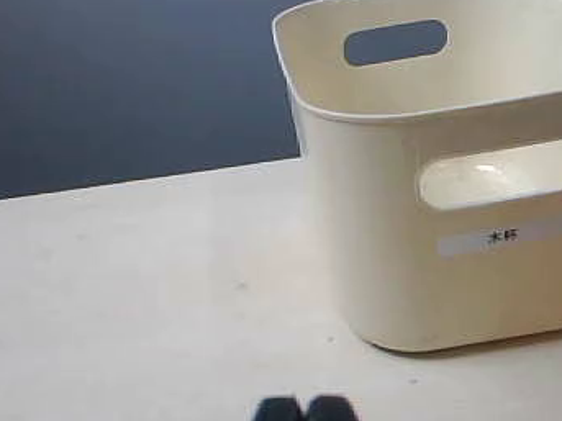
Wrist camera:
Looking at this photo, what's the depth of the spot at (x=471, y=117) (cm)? 38.3 cm.
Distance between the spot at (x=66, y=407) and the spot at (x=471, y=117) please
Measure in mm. 276 mm.
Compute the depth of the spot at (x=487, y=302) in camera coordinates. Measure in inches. 17.4 in.
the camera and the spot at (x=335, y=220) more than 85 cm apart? No.
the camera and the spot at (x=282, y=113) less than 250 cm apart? Yes.
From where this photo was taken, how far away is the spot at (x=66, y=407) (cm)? 46.1 cm.
